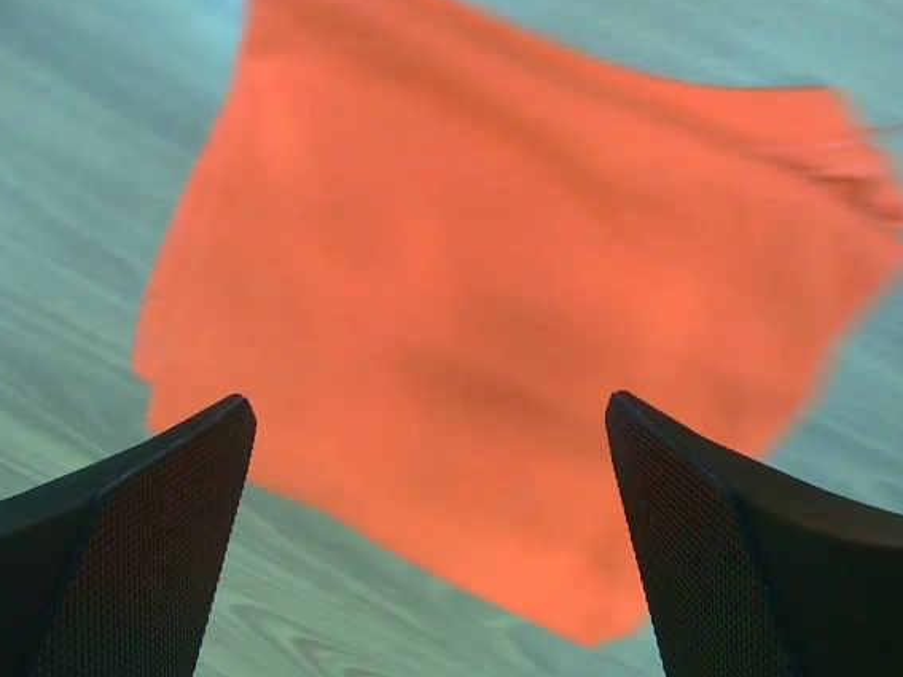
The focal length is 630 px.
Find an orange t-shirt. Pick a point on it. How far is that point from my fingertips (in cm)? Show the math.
Where the fingertips would meet: pixel (427, 408), depth ≈ 14.9 cm
Orange t-shirt: pixel (454, 226), depth ≈ 24.3 cm
Ahead = object depth - fingertip depth = 24.3 - 14.9 = 9.4 cm
Right of the fingertips ≈ 0.7 cm
Down from the fingertips ≈ -5.8 cm
Total distance = √(ahead² + right² + down²) = √(9.4² + 0.7² + (-5.8)²) = 11.1 cm
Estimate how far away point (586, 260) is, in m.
0.238
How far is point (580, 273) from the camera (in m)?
0.240
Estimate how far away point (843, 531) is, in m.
0.068
